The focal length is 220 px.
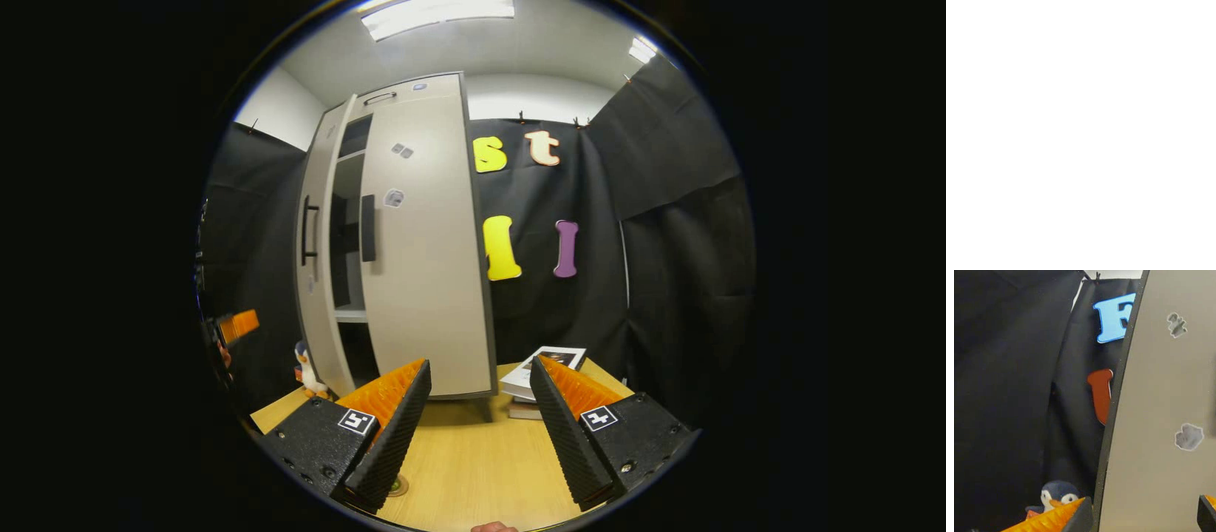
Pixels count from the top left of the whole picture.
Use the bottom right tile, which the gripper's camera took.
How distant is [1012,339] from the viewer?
861 millimetres

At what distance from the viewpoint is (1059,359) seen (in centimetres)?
118.4

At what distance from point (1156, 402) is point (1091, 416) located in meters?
0.762

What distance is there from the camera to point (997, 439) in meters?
0.863

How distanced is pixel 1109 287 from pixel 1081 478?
4.250 feet

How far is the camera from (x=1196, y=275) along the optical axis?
358mm

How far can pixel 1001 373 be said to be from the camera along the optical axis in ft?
2.782

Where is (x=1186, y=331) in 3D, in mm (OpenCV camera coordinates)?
(181, -151, 360)

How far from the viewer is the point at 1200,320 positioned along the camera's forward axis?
34.1 cm

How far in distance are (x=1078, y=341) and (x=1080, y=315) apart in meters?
0.198

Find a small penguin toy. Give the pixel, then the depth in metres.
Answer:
(1053, 494), 0.570 metres

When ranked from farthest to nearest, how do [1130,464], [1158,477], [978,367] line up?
[978,367], [1130,464], [1158,477]

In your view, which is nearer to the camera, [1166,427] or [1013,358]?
[1166,427]

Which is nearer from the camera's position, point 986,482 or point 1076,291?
point 986,482

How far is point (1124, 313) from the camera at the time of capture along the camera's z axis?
1144mm

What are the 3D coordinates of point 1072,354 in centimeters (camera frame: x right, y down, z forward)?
(-7.6, -28.5, 118.1)

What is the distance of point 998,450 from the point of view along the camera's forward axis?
86.9cm

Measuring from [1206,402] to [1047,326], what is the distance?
0.938 m
